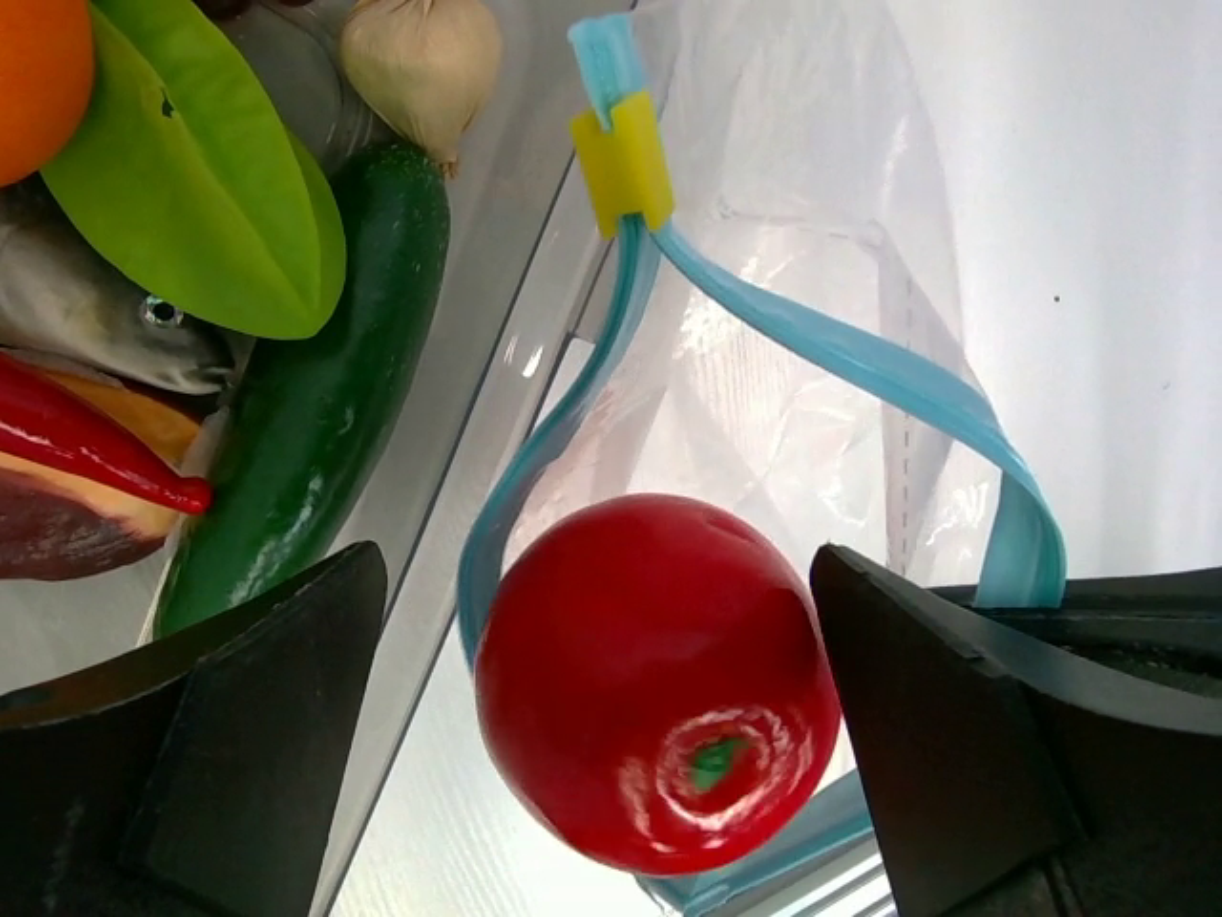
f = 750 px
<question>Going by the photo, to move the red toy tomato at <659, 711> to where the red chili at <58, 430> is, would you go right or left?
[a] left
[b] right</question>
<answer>[a]</answer>
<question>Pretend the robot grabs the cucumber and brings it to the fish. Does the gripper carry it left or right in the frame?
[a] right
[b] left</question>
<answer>[b]</answer>
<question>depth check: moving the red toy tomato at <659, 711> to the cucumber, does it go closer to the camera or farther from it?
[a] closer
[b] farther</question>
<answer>[b]</answer>
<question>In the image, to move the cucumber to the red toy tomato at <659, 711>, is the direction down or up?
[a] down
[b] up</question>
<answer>[a]</answer>
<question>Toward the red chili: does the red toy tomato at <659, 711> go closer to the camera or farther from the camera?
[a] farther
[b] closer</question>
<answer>[a]</answer>
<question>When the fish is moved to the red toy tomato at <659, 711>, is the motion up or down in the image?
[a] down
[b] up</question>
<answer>[a]</answer>
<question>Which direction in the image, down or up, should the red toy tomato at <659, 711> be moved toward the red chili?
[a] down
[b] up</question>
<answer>[b]</answer>
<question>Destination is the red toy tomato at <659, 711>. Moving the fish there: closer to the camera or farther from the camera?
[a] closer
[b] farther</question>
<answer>[a]</answer>
